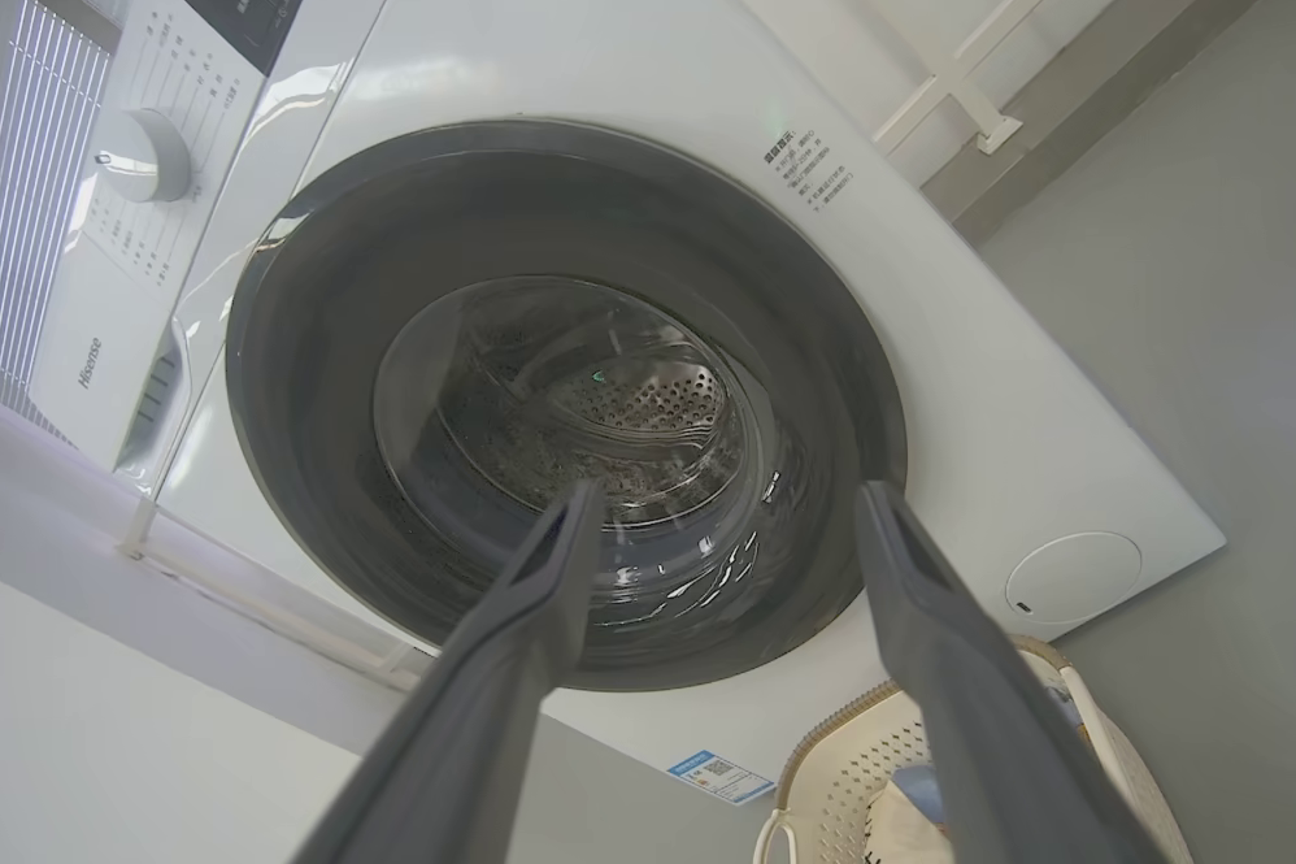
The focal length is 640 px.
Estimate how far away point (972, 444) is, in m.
0.46
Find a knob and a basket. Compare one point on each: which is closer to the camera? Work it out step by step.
Knob: pixel (143, 160), depth ≈ 37.2 cm
Basket: pixel (864, 742), depth ≈ 57.4 cm
Depths: 37.2 < 57.4
Answer: knob
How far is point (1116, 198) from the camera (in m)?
0.92
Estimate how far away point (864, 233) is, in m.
0.38
